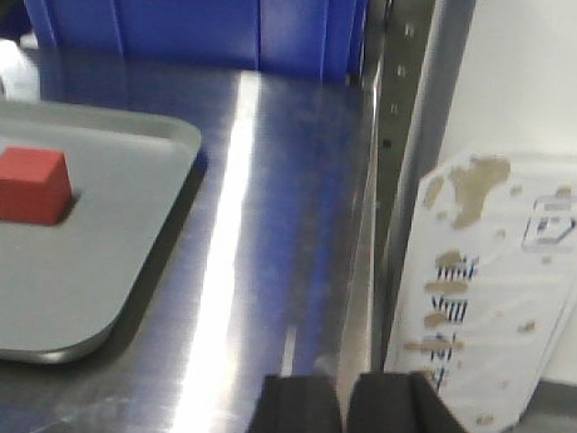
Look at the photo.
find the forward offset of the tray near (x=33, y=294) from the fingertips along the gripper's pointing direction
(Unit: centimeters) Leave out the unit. 20.5
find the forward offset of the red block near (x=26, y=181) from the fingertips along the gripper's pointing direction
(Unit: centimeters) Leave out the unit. 24.9
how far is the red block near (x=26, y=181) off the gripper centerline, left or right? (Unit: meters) 0.182 to the left
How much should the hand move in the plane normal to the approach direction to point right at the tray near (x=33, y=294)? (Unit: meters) 0.167 to the left / 0.073 down
